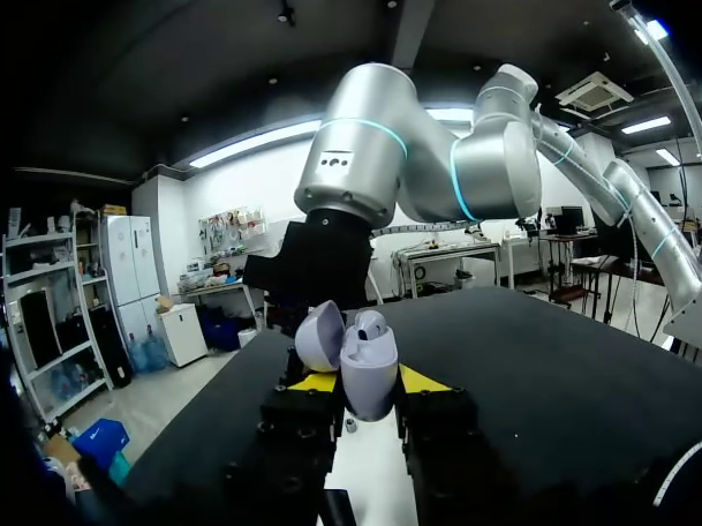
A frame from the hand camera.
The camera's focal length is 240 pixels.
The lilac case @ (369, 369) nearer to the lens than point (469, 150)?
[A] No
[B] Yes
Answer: [B] Yes
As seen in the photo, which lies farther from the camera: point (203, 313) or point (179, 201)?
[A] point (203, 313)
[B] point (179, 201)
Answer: [B] point (179, 201)
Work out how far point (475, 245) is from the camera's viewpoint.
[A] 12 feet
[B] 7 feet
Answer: [B] 7 feet
